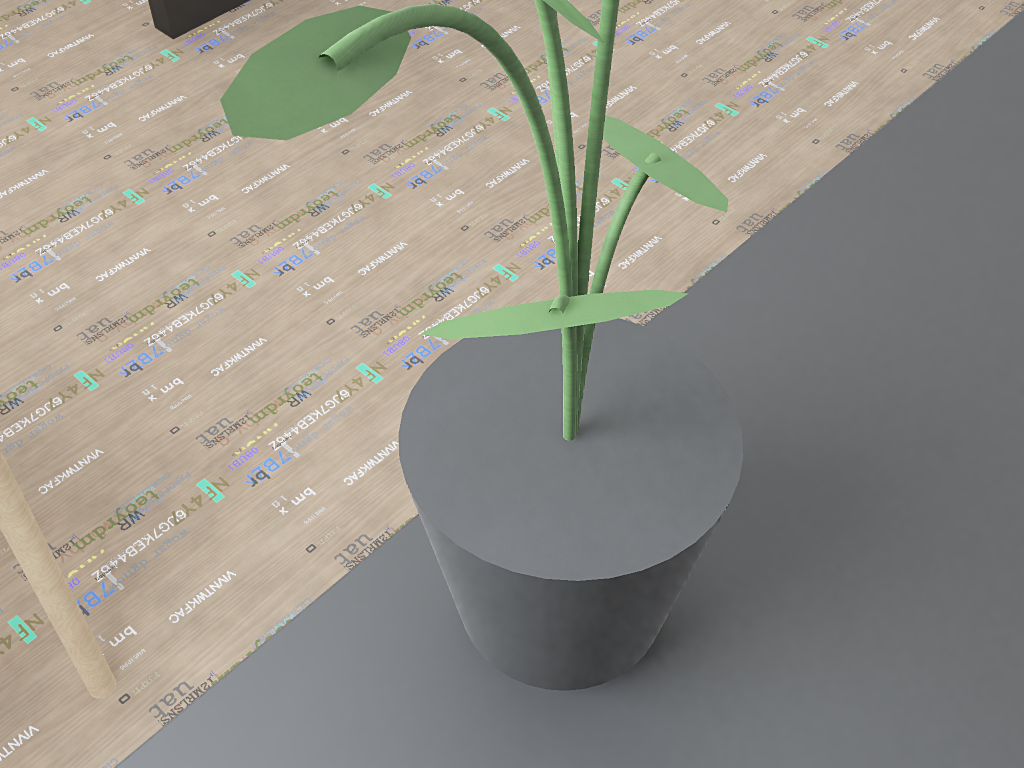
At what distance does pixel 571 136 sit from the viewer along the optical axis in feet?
1.027

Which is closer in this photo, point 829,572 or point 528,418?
point 528,418

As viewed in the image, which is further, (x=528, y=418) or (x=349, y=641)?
(x=349, y=641)

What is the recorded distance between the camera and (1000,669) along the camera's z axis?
47.2 cm

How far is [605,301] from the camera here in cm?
33.9

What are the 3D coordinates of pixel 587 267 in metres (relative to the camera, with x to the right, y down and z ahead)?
(0.022, -0.033, 0.354)

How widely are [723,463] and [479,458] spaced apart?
0.080 m

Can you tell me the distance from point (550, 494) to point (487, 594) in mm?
40

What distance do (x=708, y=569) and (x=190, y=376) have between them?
1.162 meters

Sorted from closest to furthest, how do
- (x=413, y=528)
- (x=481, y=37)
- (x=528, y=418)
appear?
1. (x=481, y=37)
2. (x=528, y=418)
3. (x=413, y=528)

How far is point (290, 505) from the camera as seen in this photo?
142.3 centimetres

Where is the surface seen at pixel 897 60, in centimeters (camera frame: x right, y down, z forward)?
(62.4, -52.4, 200.6)

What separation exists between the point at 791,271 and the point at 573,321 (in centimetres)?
31.5

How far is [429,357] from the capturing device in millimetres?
1576

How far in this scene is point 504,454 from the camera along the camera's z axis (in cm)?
40.9

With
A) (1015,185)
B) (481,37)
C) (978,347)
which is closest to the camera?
(481,37)

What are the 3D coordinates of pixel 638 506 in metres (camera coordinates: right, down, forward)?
(0.040, 0.039, 0.395)

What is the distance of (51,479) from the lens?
1448 mm

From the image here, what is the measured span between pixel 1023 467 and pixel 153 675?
0.988 m

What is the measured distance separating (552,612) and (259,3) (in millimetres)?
1918

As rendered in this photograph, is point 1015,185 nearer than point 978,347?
No

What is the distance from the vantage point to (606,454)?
0.409 m

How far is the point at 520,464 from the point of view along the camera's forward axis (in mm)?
407
